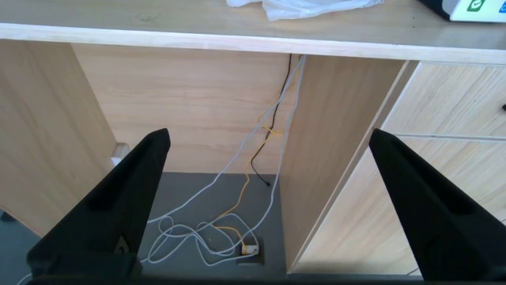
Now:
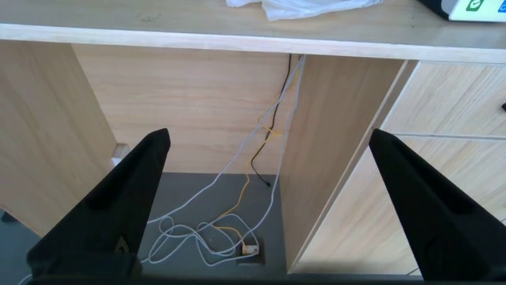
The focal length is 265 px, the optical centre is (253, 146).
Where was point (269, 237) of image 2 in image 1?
[269, 237]
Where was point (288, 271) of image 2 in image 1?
[288, 272]
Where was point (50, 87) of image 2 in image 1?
[49, 86]
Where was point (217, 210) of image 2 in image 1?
[217, 210]
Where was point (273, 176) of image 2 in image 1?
[273, 176]
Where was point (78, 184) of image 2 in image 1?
[78, 184]
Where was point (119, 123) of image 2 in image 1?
[119, 123]
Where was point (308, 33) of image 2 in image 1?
[309, 33]
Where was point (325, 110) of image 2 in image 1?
[325, 110]
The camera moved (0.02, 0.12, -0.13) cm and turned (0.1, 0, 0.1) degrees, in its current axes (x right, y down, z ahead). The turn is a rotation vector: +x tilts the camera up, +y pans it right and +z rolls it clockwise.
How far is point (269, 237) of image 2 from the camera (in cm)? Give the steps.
Match in image 1: (269, 237)
Lens distortion: small
With the camera's turn undone = (269, 237) rotated by (-0.1, 0, -0.1) degrees = (269, 237)
Disparity in x = 269 − 269 = 0 px, too small to triangulate
Estimated depth ≈ 112.9 cm
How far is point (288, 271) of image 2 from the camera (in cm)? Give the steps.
Match in image 1: (288, 272)
Lens distortion: small
With the camera's turn undone = (288, 272) rotated by (-0.1, 0, -0.1) degrees = (288, 273)
Disparity in y = 273 − 271 = 2 px, too small to triangulate
Estimated depth ≈ 98.8 cm
